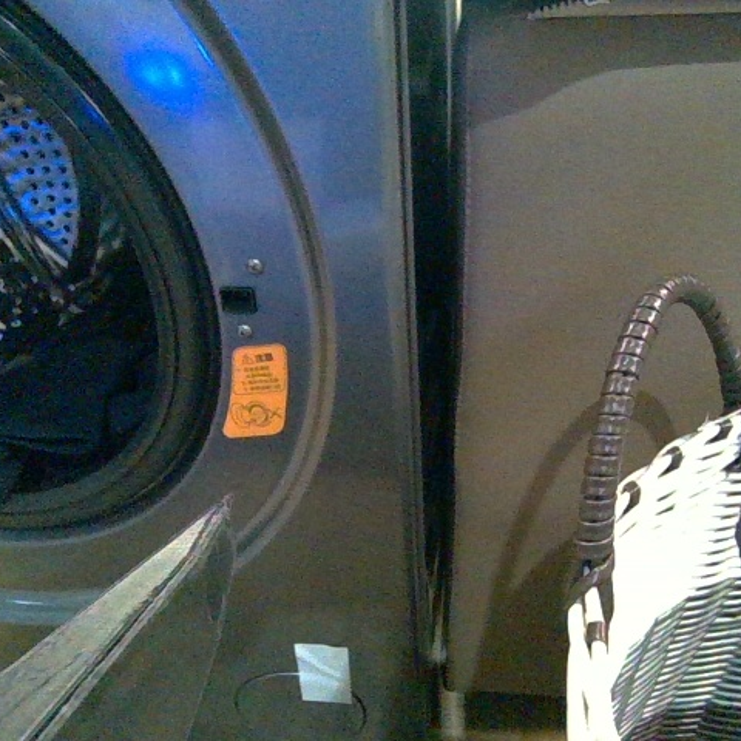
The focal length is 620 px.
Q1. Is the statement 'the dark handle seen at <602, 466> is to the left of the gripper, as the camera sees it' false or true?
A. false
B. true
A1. A. false

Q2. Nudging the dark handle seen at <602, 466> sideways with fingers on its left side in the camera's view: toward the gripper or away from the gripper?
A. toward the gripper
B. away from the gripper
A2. B. away from the gripper

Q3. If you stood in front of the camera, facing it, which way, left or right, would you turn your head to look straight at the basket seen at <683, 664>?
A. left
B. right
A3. A. left

